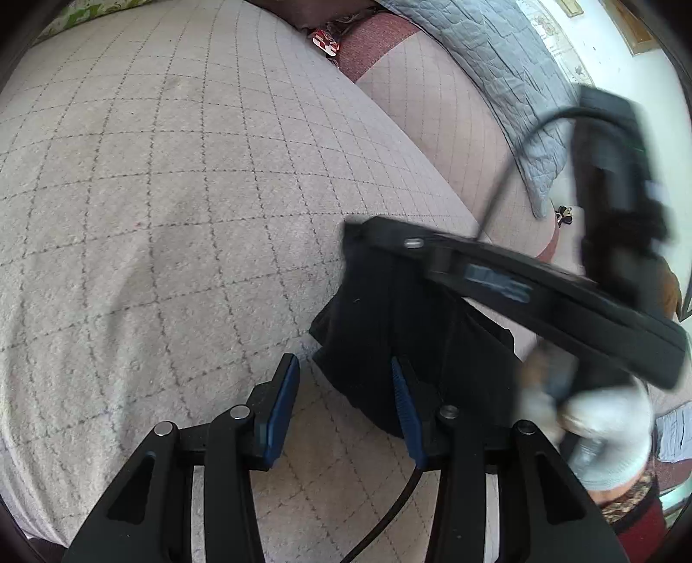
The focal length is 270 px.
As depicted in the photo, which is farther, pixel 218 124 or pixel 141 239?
pixel 218 124

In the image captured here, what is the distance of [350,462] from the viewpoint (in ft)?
0.437

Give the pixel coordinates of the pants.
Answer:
(402, 329)

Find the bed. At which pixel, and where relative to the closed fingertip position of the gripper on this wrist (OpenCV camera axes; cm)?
[173,195], offset (-9.0, -8.5, -1.6)

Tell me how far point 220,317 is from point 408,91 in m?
0.501

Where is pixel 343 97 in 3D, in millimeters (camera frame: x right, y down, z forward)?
(0, -270, 303)

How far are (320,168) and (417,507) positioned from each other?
288 mm

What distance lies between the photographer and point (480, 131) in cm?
41.4

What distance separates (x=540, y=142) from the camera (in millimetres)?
367

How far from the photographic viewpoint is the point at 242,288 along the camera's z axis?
129 mm

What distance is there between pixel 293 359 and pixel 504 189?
23.05 inches

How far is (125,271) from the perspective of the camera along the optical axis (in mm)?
88

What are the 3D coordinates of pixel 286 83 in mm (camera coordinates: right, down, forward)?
(-63, -226, 223)

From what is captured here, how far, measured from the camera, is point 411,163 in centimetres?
36.5

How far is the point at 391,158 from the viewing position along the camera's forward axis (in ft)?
1.039

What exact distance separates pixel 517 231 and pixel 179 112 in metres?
0.678

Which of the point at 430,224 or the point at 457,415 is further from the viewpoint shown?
the point at 430,224

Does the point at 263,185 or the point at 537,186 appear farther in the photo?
the point at 537,186

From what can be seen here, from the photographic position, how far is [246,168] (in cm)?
15.4
